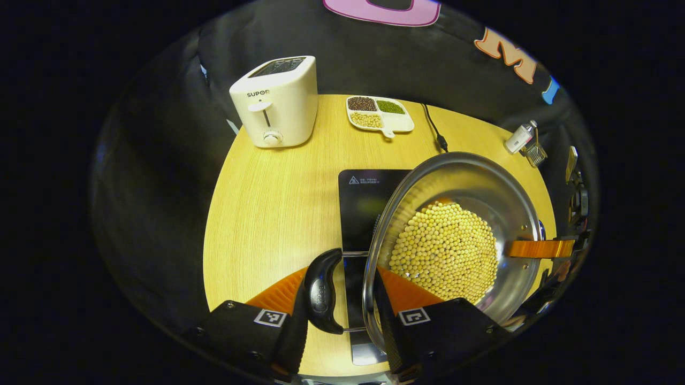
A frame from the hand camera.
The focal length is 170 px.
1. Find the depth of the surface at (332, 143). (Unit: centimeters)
It's about 31 cm away.
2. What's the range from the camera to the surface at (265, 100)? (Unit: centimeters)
It's roughly 19 cm from the lens.
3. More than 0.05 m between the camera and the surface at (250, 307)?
yes
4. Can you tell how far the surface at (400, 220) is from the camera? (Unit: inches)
Its depth is about 7 in.
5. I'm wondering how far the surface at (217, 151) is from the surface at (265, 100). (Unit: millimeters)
Just about 384 mm.
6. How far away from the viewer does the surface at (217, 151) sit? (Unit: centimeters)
I'd estimate 43 cm.
